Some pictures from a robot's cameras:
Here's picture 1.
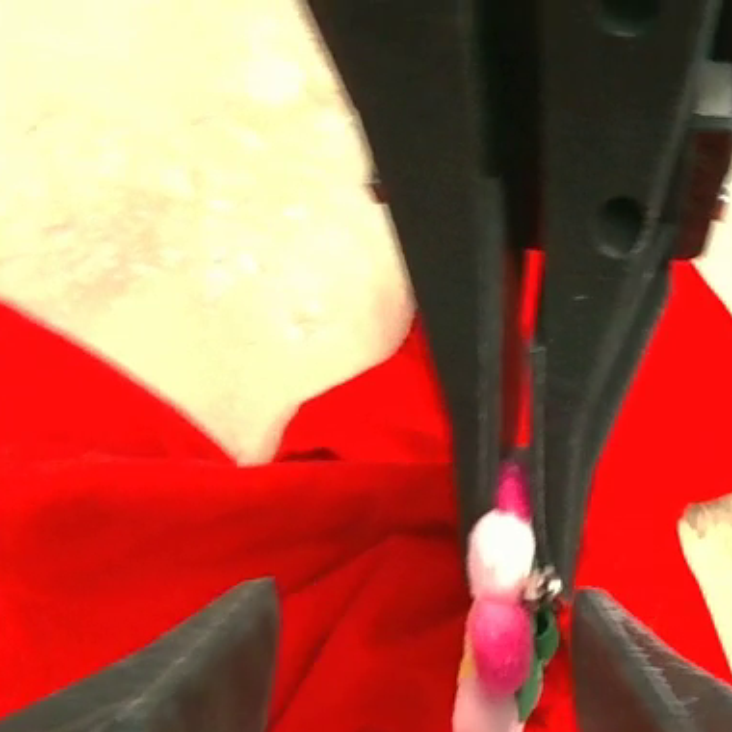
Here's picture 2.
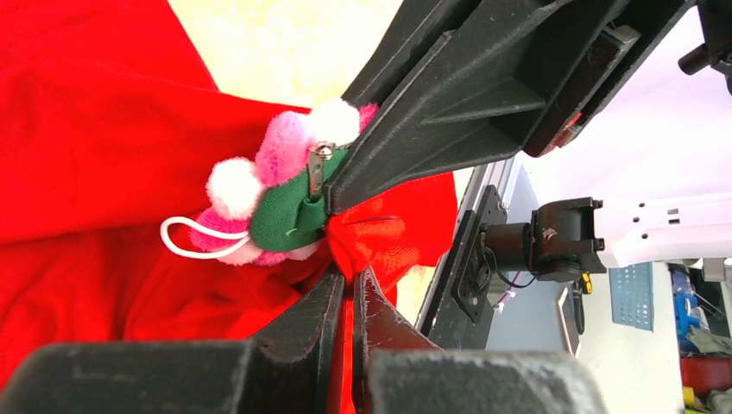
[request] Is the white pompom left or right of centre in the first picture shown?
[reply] Right.
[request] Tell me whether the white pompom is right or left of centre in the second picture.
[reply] Left.
